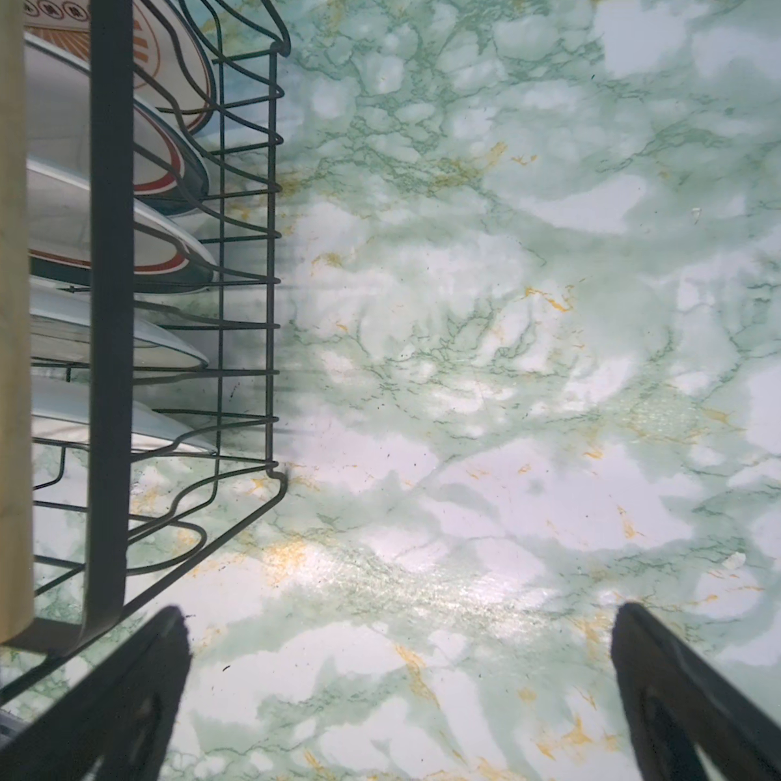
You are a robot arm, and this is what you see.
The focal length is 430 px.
### How far sideways must you move the gripper to be aligned with the dish rack @ (217, 397) (centimeters)?
12.5 cm left.

### Report the distance the dish rack @ (217, 397) lies ahead of the fingertips along the gripper's heading. In centimeters, please.
Approximately 21.1 cm.

